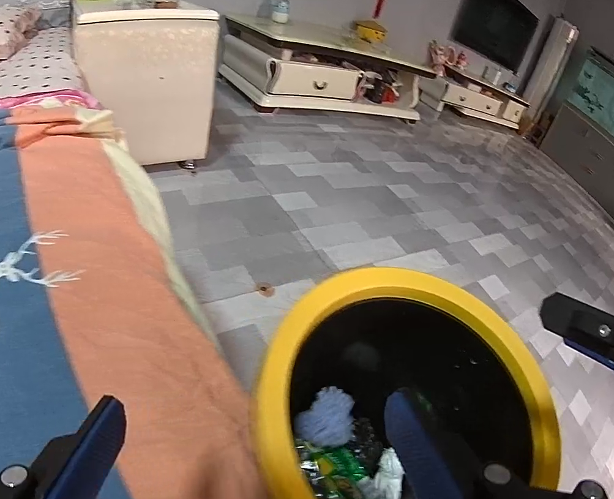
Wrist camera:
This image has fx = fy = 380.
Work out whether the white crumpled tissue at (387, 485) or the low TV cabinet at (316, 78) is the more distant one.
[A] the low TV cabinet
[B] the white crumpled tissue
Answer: [A]
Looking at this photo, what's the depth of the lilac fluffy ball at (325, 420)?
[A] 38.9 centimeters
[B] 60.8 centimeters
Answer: [A]
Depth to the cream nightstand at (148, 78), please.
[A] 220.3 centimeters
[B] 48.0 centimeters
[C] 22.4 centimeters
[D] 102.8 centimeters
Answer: [D]
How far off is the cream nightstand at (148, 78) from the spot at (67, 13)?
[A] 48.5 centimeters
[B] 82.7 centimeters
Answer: [B]
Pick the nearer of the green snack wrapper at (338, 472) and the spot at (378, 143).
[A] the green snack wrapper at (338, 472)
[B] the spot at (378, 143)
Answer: [A]
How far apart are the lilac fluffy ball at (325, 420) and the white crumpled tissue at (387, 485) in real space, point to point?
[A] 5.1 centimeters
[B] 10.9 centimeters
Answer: [B]
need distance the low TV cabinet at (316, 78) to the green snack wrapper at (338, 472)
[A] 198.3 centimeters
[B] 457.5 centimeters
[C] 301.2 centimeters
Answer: [A]
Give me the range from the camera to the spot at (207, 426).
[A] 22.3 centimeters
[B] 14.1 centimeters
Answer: [A]
